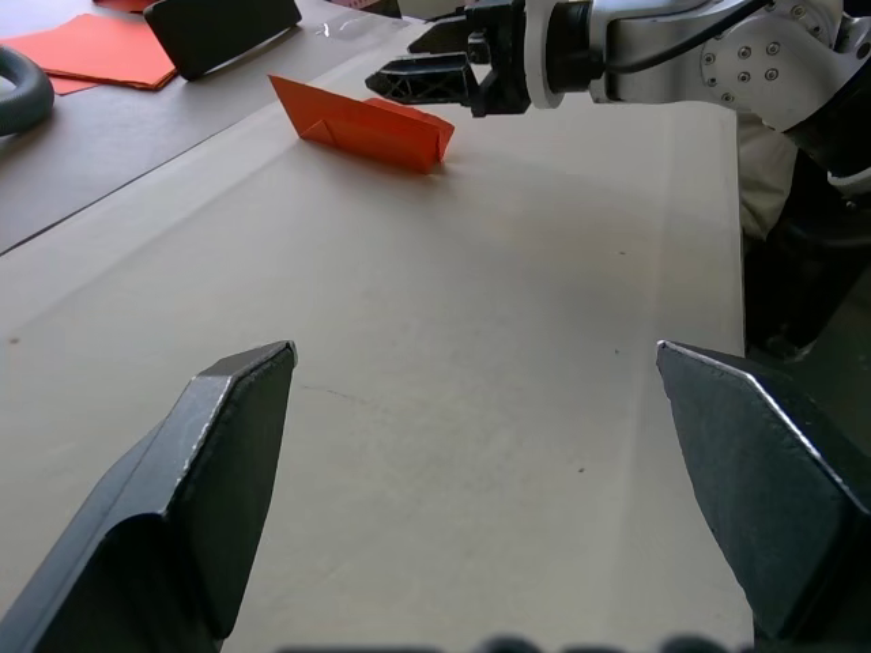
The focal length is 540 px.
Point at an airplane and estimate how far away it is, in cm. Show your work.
Location: (366, 123)
Edge pixels: (280, 102), (445, 150)
Apparent size = sqrt((445 - 280)^2 + (150 - 102)^2) = 172 px
Actual size ≈ 13.1 cm
Depth = focal length * actual size / apparent size = 540 * 13.1 / 172 = 41.1 cm
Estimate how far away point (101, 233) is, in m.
0.322
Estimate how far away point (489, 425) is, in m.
0.243
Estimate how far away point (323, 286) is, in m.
0.305
